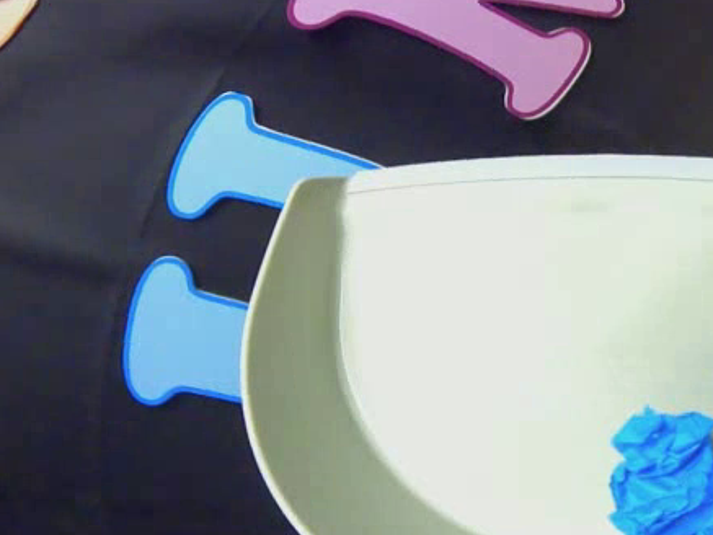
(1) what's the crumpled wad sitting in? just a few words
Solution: a whitish plastic container
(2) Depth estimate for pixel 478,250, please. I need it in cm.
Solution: 14.5 cm
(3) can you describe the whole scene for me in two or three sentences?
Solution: a whitish plastic container with a curved side sits on a dark cloth, with a crumpled blue wad inside it. two light blue cutout ends with darker blue borders stick out from under the container. part of a pink cutout shows at the top, and a bit of something pale peeks in at the top left corner.
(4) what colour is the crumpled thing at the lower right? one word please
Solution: blue
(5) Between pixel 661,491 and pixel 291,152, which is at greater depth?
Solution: Pixel 291,152
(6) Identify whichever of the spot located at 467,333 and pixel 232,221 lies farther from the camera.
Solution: Pixel 232,221
